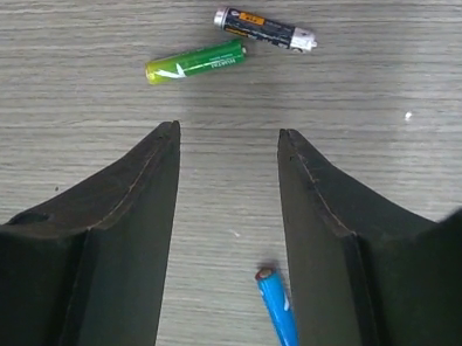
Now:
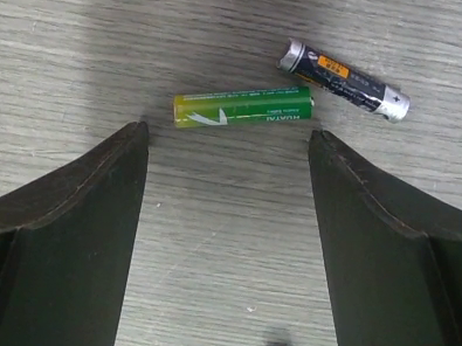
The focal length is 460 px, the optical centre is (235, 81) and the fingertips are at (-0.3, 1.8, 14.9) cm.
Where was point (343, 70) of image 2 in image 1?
[259, 20]
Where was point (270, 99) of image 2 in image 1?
[212, 52]
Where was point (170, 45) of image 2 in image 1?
[140, 28]
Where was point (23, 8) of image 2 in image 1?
[43, 21]
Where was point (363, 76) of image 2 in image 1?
[276, 22]
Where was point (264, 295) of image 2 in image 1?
[246, 219]
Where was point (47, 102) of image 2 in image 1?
[65, 85]
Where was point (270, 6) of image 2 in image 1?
out of view
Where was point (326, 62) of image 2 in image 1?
[246, 16]
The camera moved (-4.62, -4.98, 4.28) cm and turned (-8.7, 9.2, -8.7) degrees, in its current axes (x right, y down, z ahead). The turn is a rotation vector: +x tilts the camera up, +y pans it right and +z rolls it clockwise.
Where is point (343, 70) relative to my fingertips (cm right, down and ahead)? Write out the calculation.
In image 1: (259, 20)
Lens distortion: small
Without the rotation = (259, 20) rotated by (8.7, -9.2, 8.7) degrees = (199, -54)
Parallax in x = 199 - 343 = -144 px
Pixels from centre = 199 - 235 = -36 px
Depth = (focal length * move right - pixels from centre * move ahead) / parallax = (460 * (-4.62) - (-36) * 4.28) / (-144) = (-2125.2 - (-154.08)) / (-144) = -1971.12 / (-144) = 13.7 cm
Right of the camera = (x - centre x) * depth / focal length = (343 - 235) * 13.7 / 460 = 3.2 cm
Down from the camera = (y - centre y) * depth / focal length = (70 - 81) * 13.7 / 460 = -0.3 cm
Offset = (right, down, depth) - fingertips = (3.2, -0.3, 13.7) - (-0.3, 1.8, 14.9) = (3.5, -2.1, -1.2) cm
If I closed now, would that point be between the fingertips? no
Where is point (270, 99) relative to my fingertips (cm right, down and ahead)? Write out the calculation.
In image 1: (212, 52)
Lens distortion: small
Without the rotation = (212, 52) rotated by (8.7, -9.2, 8.7) degrees = (146, -30)
Parallax in y = -30 - 99 = -129 px
Pixels from centre = -30 - 81 = -111 px
Depth = (focal length * move down - pixels from centre * move ahead) / parallax = (460 * (-4.98) - (-111) * 4.28) / (-129) = (-2290.8 - (-475.08)) / (-129) = -1815.72 / (-129) = 14.1 cm
Right of the camera = (x - centre x) * depth / focal length = (270 - 235) * 14.1 / 460 = 1.1 cm
Down from the camera = (y - centre y) * depth / focal length = (99 - 81) * 14.1 / 460 = 0.6 cm
Offset = (right, down, depth) - fingertips = (1.1, 0.6, 14.1) - (-0.3, 1.8, 14.9) = (1.4, -1.2, -0.8) cm
If I closed now, would that point be between the fingertips? maybe
